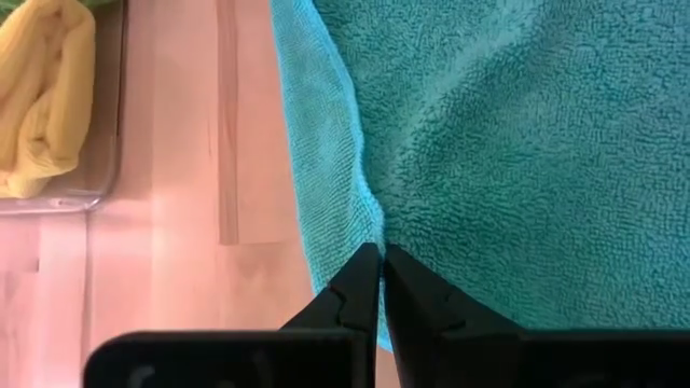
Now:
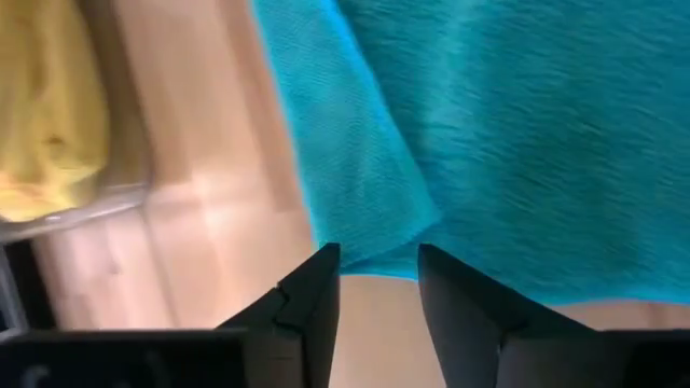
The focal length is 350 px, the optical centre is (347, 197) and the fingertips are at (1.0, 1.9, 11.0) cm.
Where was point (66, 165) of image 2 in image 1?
[40, 162]
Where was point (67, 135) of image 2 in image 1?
[49, 136]
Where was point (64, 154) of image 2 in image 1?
[41, 152]
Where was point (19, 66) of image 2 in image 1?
[32, 71]
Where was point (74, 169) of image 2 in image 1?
[45, 167]
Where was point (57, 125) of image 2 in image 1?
[45, 126]
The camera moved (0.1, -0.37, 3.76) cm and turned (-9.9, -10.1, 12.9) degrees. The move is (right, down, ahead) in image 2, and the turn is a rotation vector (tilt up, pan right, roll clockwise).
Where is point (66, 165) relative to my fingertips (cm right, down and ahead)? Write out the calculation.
In image 1: (40, 162)
Lens distortion: small
Without the rotation = (40, 162) rotated by (9.9, 10.1, -12.9) degrees = (125, 164)
Shift in x = 125 - 66 = 59 px
Pixels from centre = 125 - 347 = -222 px
Depth = (focal length × move right - pixels from centre × move ahead) / shift = (350 × 0.1 - (-222) × 3.76) / 59 = (35 - (-834.72)) / 59 = 869.72 / 59 = 14.7 cm
Right of the camera ≈ -12.0 cm
Down from the camera ≈ -1.4 cm
Offset = (right, down, depth) - fingertips = (-12.0, -1.4, 14.7) - (1.0, 1.9, 11.0) = (-13.0, -3.3, 3.7) cm
Between the fingers? no
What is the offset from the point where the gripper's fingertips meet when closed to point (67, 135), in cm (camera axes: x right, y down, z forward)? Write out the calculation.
In image 1: (49, 136)
Lens distortion: small
Without the rotation = (49, 136) rotated by (9.9, 10.1, -12.9) degrees = (124, 140)
Shift in x = 124 - 67 = 57 px
Pixels from centre = 124 - 347 = -223 px
Depth = (focal length × move right - pixels from centre × move ahead) / shift = (350 × 0.1 - (-223) × 3.76) / 57 = (35 - (-838.48)) / 57 = 873.48 / 57 = 15.3 cm
Right of the camera ≈ -12.4 cm
Down from the camera ≈ -2.8 cm
Offset = (right, down, depth) - fingertips = (-12.4, -2.8, 15.3) - (1.0, 1.9, 11.0) = (-13.4, -4.7, 4.3) cm
Between the fingers? no
